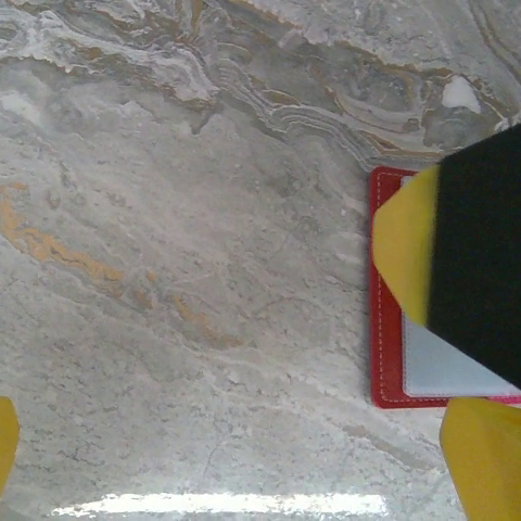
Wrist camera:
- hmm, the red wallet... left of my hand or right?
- Right.
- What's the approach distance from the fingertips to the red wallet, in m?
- 0.075 m.
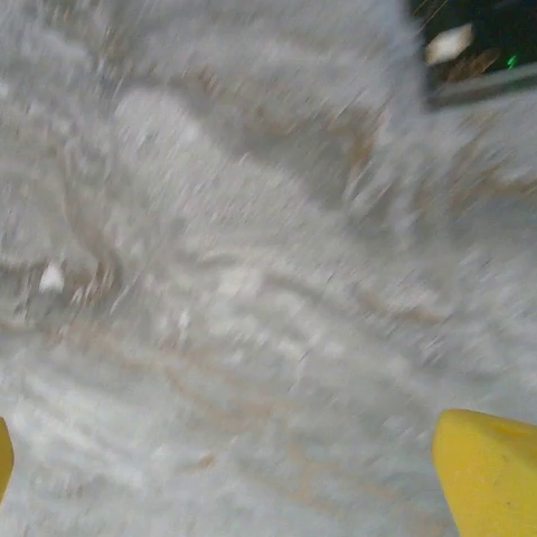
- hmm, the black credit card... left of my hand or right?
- Right.
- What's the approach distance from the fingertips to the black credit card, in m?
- 0.114 m.
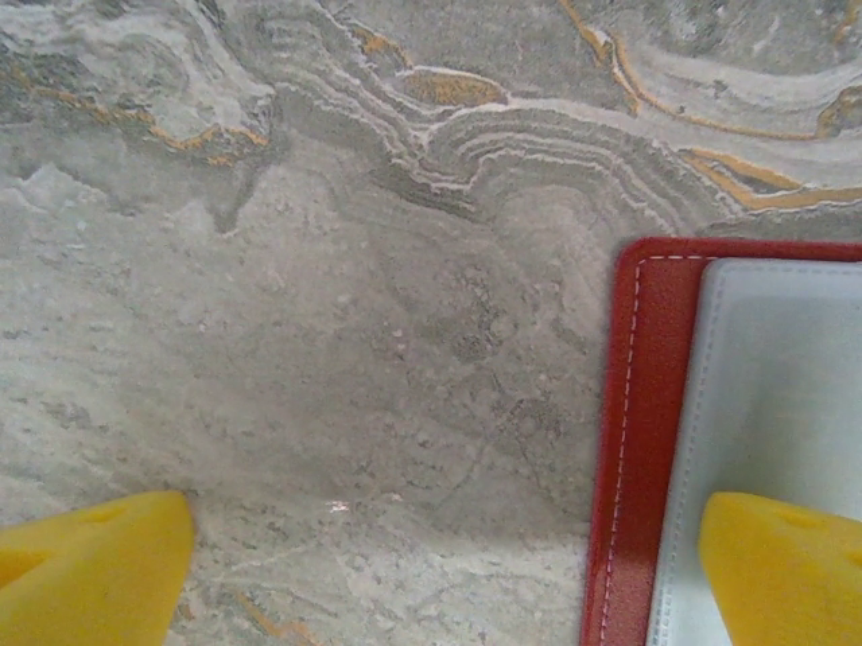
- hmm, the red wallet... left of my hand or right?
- Right.
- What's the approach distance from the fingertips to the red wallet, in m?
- 0.016 m.
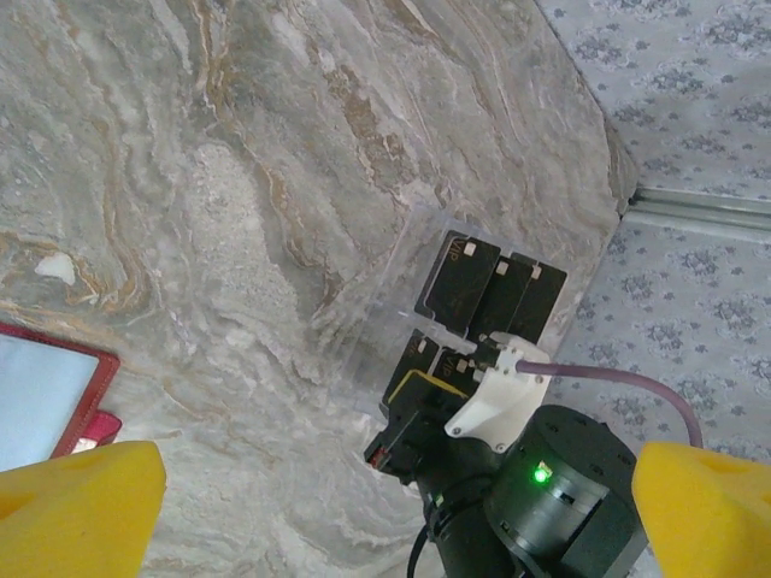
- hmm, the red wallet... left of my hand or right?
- Left.
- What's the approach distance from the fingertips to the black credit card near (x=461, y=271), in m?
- 0.327 m.
